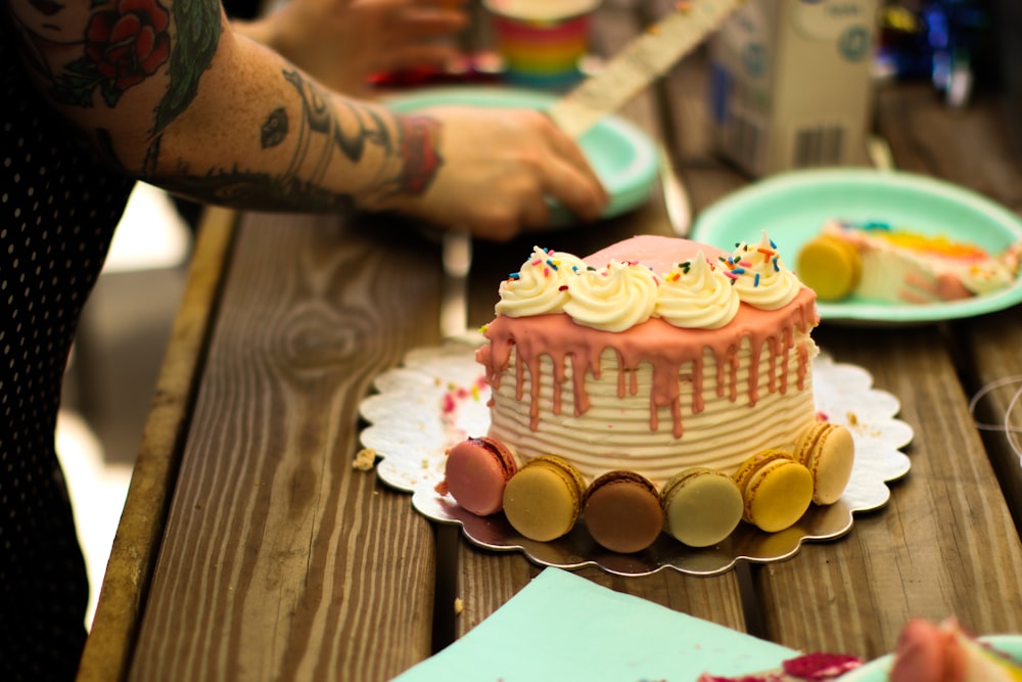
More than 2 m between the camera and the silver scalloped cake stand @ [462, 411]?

no

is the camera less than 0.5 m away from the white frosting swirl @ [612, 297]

no

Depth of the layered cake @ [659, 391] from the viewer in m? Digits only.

0.948

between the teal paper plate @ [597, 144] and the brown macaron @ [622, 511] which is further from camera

teal paper plate

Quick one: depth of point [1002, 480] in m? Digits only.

1.029

